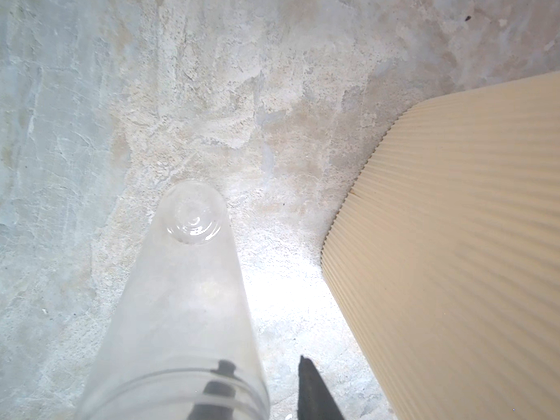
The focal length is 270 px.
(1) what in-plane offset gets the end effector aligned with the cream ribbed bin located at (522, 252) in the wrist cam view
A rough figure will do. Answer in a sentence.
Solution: Move 96 millimeters right and 29 millimeters up.
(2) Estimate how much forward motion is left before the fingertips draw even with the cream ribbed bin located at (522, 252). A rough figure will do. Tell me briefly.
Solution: 23 millimeters in the pointing direction.
